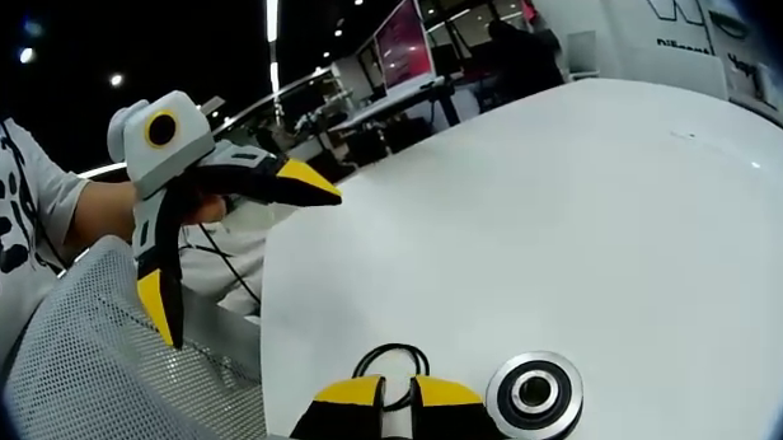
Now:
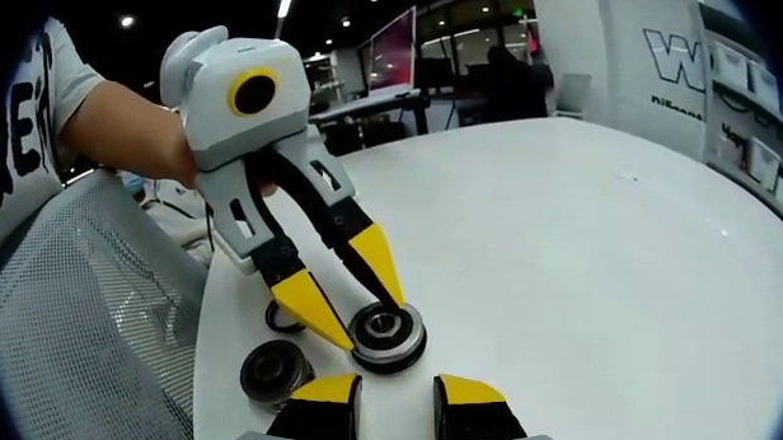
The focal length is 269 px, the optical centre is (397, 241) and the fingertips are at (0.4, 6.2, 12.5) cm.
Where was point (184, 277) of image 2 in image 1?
[232, 341]
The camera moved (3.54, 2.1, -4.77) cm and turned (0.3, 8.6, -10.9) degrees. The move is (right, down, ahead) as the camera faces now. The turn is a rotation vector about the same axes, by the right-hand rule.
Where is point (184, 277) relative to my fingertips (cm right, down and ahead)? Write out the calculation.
In image 1: (232, 341)
Lens distortion: too large to triangulate
Depth ≈ 22.8 cm
Right of the camera ≈ -23.6 cm
Down from the camera ≈ 4.1 cm
From the fingertips = (right, down, depth) - fingertips = (-23.6, 4.1, 22.8) - (0.4, 6.2, 12.5) = (-24.0, -2.1, 10.3) cm
Between the fingers? no
